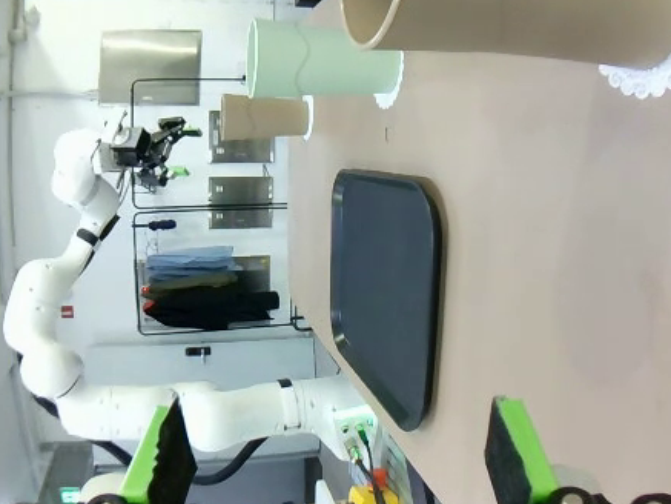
Seen from the camera, of point [562, 96] and point [145, 503] the further one is point [562, 96].
Seen from the camera, point [46, 418] lies at a depth of 417.0 centimetres.
The real-world distance between point [469, 268] and point [421, 120] is approximately 16.6 centimetres.
The photo places point [122, 288] at a depth of 417.4 centimetres.
From the lens, point [421, 120] is about 53.8 centimetres away.
